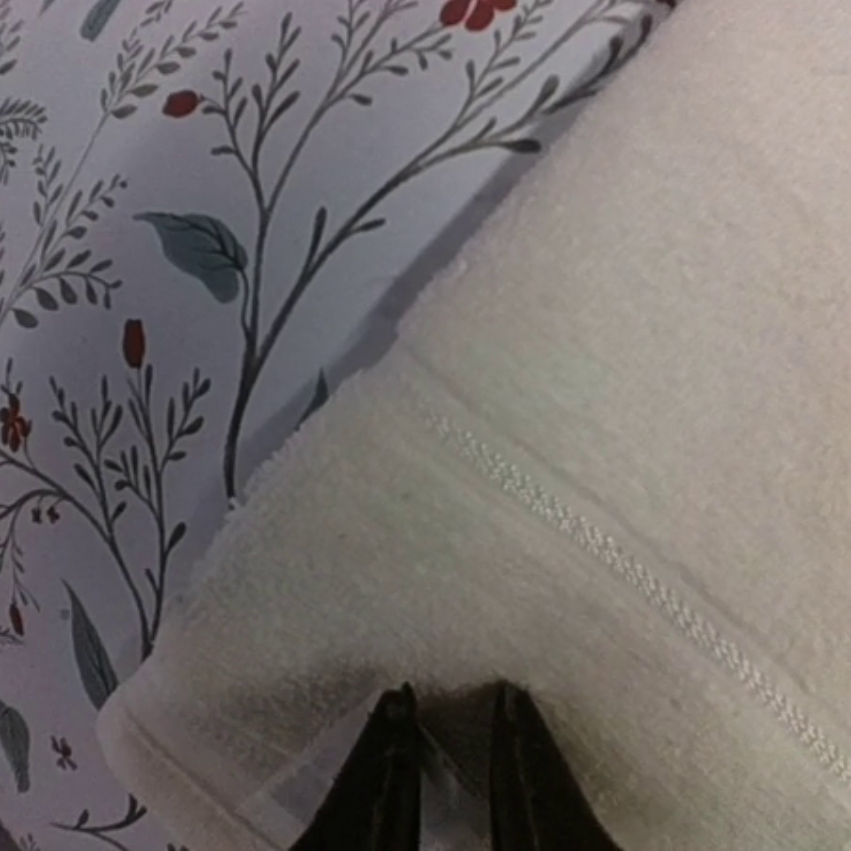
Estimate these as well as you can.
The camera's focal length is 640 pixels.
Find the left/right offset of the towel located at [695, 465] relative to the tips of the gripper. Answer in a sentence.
I need to move sideways to line up with the towel located at [695, 465], and the move is 32 mm to the right.
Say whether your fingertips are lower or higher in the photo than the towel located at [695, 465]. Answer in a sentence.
The fingertips are lower in the photo.
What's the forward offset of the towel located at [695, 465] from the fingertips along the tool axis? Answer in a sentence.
The fingertips would come level with the towel located at [695, 465] after a forward move of 8 mm.
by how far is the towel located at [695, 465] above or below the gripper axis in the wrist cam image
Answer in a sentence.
On the wrist cam picture, the towel located at [695, 465] is away from where the fingers aim, vertically, by 42 mm up.
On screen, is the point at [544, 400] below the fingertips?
No.
